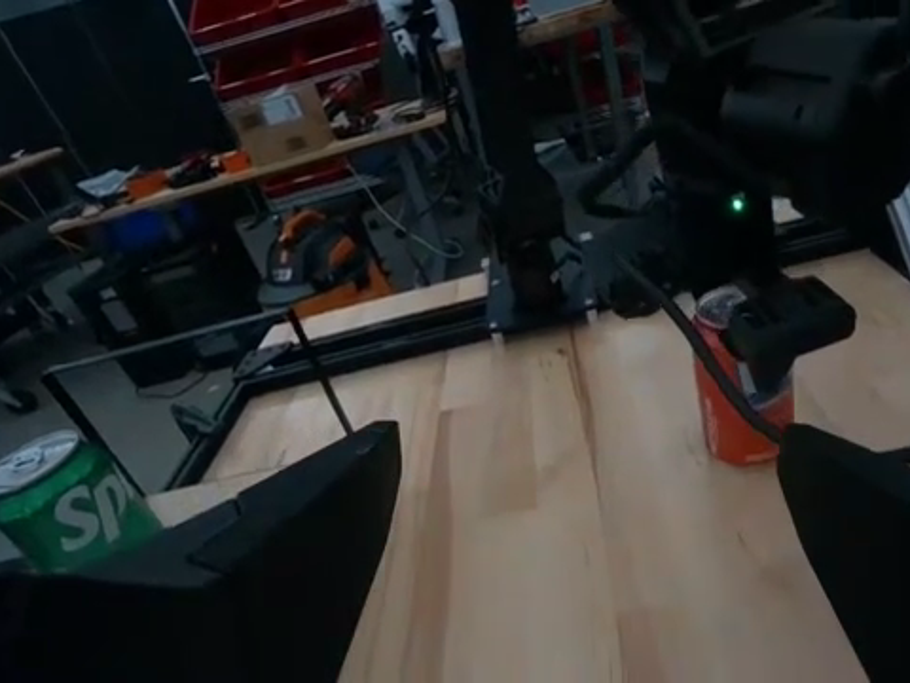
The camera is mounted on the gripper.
Q: Suppose the green can located at (x=63, y=503) and the red can located at (x=740, y=446) swapped positions. From the camera's view, which side of the green can located at (x=63, y=503) would the red can located at (x=740, y=446) sit on, right or left? Return JSON.
A: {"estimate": "left"}
Q: Starting from the centre of the picture, which direction leads toward the red can located at (x=740, y=446), right or left? Return JSON.
A: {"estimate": "right"}
Q: Would a small pan to the left move the green can located at (x=63, y=503) closer to the edge of the picture? Return JSON.
A: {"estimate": "no"}
